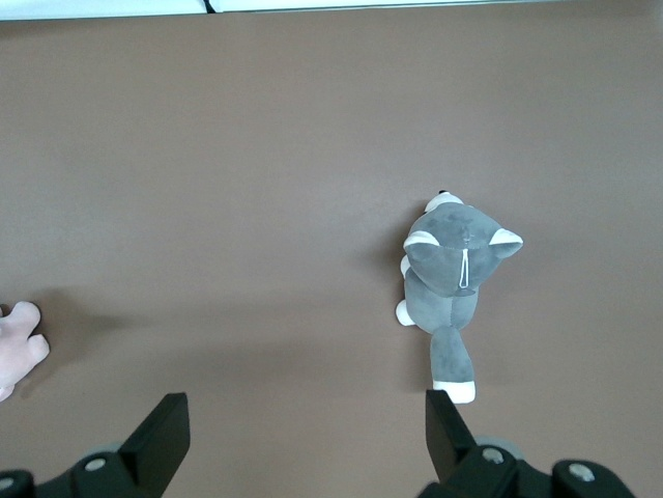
<question>For this image, determine the depth of point <367, 339>. (in mm) Number only.</question>
<answer>621</answer>
<question>camera to point <46, 337> distance pls
(in mm) Number only.</question>
<answer>616</answer>
<question>Estimate how far point <367, 339> lies from point <601, 19> in the physical scene. (in mm) Number only.</question>
<answer>612</answer>
<question>Any idea how far point <206, 118> is from point <532, 243>? (in mm) Number only.</question>
<answer>539</answer>
<question>Find out if point <305, 331> is farther than 440 millimetres from the camera
Reply YES or NO.</question>
<answer>YES</answer>
<question>Camera-to-point <601, 19> range? (in mm) Number only.</question>
<answer>613</answer>
<question>What's the depth of point <206, 118> in this frame? (in mm) Number only.</question>
<answer>613</answer>
<question>Looking at this photo, what's the depth of point <548, 369>? (in mm) Number only.</question>
<answer>623</answer>
